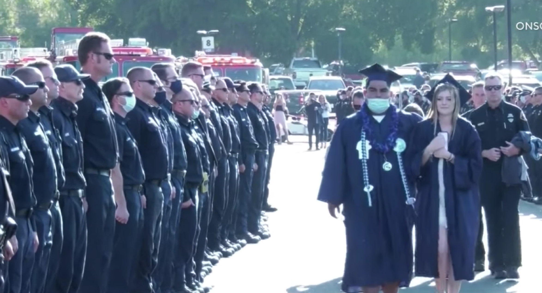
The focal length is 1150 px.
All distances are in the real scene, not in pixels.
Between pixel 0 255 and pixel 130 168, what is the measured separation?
9.13ft

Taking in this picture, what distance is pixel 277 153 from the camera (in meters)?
34.6

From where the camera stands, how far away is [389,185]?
28.6ft

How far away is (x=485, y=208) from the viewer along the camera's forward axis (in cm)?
1207

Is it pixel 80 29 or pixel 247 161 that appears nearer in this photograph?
pixel 247 161

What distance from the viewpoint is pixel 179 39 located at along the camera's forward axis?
6375cm

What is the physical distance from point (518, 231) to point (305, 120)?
31300 mm

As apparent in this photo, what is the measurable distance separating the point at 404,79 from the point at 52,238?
147 ft

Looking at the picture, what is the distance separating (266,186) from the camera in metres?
17.6

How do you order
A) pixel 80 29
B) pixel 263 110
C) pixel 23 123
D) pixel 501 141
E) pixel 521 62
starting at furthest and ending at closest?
1. pixel 521 62
2. pixel 80 29
3. pixel 263 110
4. pixel 501 141
5. pixel 23 123

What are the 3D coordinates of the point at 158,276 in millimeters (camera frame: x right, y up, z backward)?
(-1033, -1187, -10523)

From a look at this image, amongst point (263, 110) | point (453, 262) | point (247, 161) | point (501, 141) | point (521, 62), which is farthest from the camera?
point (521, 62)

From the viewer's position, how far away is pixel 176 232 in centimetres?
1080

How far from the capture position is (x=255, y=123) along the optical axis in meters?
16.0

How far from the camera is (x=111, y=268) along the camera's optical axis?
9562 millimetres

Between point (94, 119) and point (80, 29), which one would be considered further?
point (80, 29)

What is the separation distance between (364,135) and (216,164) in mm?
3872

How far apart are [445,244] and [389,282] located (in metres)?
1.01

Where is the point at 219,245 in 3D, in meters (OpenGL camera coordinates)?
(-0.61, -1.19, -13.80)

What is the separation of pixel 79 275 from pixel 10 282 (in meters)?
1.42

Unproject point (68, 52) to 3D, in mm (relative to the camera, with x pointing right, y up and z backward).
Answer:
(-4195, 1941, -23781)

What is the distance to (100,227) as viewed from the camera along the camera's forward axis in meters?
8.75

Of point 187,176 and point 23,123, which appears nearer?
point 23,123
